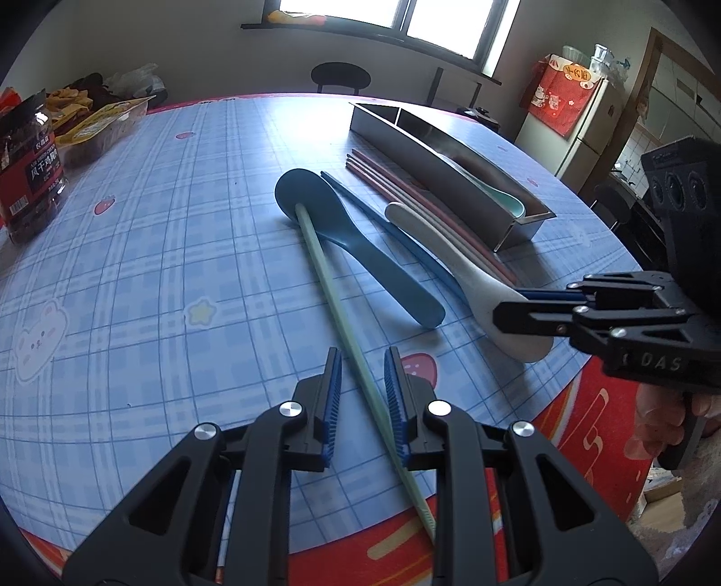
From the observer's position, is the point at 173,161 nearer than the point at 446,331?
No

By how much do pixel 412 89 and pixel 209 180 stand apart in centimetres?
146.8

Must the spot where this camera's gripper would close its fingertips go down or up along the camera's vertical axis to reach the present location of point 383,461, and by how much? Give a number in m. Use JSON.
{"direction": "down", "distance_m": 0.041}

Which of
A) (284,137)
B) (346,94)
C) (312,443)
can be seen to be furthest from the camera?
(346,94)

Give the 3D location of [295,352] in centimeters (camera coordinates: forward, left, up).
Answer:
(13.1, 3.2, -3.1)

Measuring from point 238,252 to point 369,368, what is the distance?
107 millimetres

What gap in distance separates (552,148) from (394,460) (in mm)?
2020

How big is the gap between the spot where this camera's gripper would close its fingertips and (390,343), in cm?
2.3

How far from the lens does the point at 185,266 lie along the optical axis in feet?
0.48

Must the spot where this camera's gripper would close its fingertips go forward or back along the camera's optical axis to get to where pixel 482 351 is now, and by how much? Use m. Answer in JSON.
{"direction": "forward", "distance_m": 0.024}

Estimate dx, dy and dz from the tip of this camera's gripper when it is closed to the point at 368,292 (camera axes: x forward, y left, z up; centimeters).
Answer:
(3.4, -0.5, 3.3)

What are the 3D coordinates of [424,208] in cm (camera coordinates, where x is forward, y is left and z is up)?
(23.4, -5.6, 7.1)

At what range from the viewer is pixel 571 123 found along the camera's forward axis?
1.13m

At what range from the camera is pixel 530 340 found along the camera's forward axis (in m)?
0.14

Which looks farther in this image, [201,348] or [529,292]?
[529,292]

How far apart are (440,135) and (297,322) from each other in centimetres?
31.7

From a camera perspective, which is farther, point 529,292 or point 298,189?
point 298,189

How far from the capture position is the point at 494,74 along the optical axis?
1.24 meters

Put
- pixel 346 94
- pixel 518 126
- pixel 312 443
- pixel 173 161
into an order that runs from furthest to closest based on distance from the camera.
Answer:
pixel 518 126
pixel 346 94
pixel 173 161
pixel 312 443

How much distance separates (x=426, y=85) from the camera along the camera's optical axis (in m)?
1.21

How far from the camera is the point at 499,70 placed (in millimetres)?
1219

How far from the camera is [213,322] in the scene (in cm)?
13.0

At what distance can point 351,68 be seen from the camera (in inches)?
33.99

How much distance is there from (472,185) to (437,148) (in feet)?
0.51

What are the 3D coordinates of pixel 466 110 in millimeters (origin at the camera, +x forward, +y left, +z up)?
(1185, -565, 960)

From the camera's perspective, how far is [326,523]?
0.08 metres

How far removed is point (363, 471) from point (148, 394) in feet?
0.35
